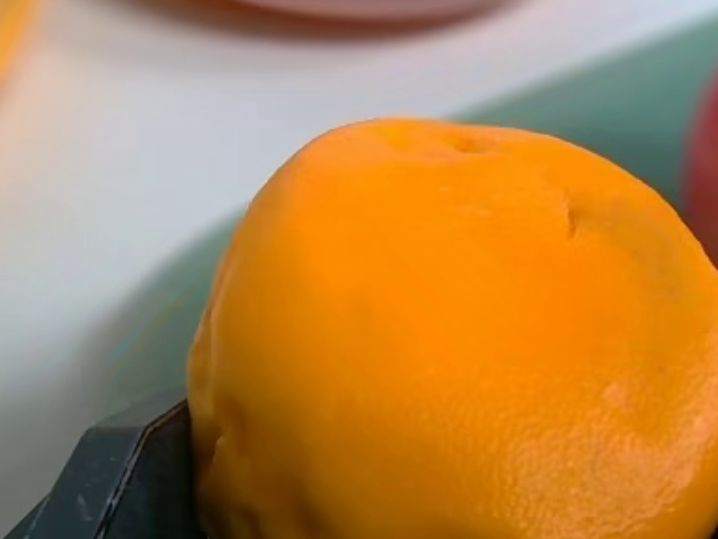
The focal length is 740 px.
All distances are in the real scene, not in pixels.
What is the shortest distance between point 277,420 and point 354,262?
18 millimetres

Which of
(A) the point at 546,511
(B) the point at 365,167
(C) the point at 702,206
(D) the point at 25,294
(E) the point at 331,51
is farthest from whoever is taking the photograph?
(E) the point at 331,51

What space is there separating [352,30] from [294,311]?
16.6cm

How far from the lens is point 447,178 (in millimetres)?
86

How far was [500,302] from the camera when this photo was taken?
0.07 meters

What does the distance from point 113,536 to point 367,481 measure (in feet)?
0.08

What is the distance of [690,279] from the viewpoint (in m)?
0.08

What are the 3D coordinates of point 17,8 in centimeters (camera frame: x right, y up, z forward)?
(-8.5, 6.5, 19.2)

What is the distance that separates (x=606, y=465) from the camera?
0.07 meters

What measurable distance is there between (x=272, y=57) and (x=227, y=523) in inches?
6.18

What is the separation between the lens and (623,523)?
0.07 meters

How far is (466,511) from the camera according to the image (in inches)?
2.52

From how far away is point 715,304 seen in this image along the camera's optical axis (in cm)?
8.1

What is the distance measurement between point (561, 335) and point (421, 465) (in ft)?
0.07

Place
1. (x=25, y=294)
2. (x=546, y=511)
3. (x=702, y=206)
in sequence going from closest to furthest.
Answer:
1. (x=546, y=511)
2. (x=702, y=206)
3. (x=25, y=294)

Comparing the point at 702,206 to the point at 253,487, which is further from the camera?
the point at 702,206

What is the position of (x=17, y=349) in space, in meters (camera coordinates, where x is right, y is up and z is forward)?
(-0.067, -0.016, 0.144)

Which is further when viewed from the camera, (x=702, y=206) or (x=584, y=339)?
(x=702, y=206)

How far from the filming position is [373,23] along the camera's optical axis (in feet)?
0.74

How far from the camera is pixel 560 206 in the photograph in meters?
0.09

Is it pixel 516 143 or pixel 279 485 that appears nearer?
pixel 279 485

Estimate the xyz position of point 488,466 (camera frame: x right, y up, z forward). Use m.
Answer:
(0.012, -0.018, 0.065)

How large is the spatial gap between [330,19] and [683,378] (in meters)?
0.18
